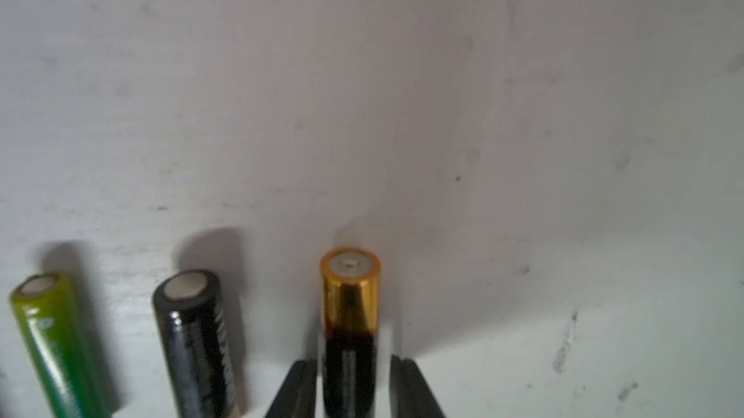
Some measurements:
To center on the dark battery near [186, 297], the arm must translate left.
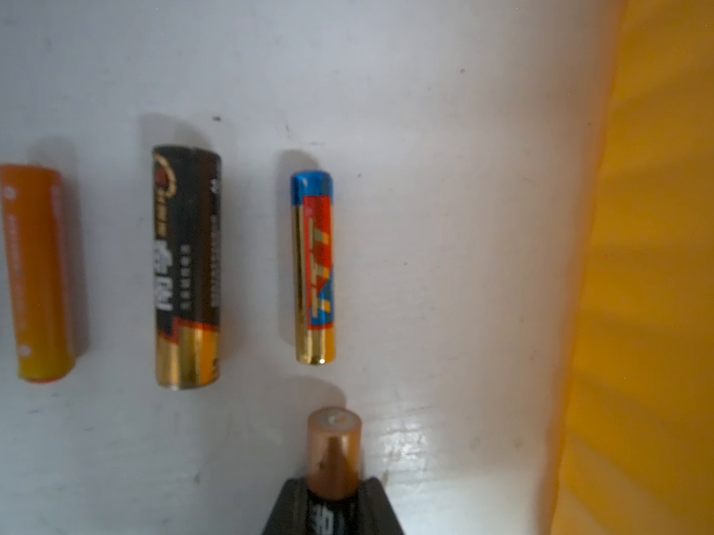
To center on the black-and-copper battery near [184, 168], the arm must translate left.
